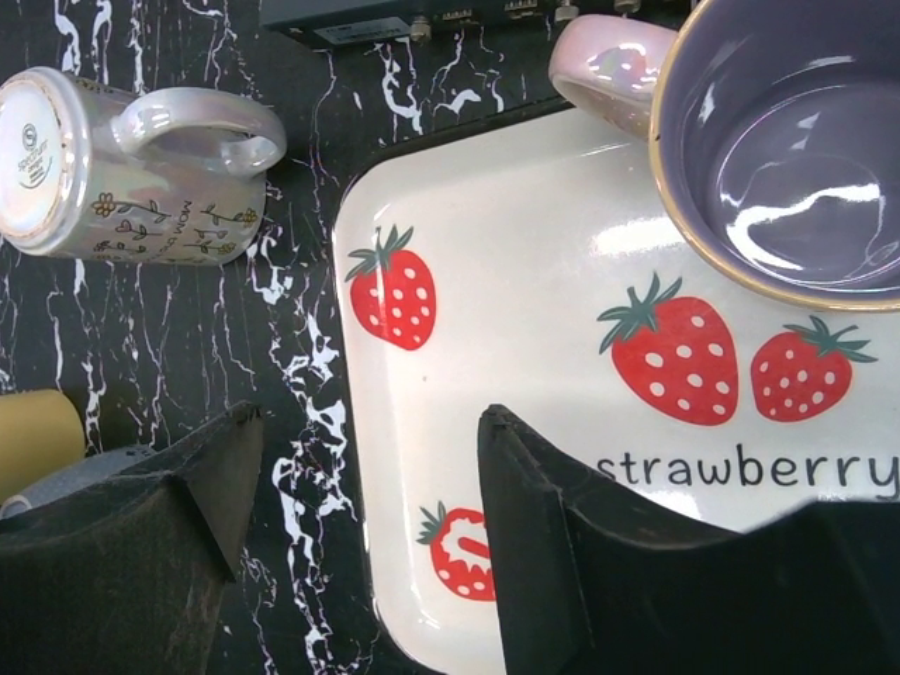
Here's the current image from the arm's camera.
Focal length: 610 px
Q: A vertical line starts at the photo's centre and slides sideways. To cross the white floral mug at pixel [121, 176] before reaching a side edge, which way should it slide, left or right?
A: left
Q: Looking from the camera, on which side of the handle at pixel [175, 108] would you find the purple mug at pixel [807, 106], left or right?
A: right
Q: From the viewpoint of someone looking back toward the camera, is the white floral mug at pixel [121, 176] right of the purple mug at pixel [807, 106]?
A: yes
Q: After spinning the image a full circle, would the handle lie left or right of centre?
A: left
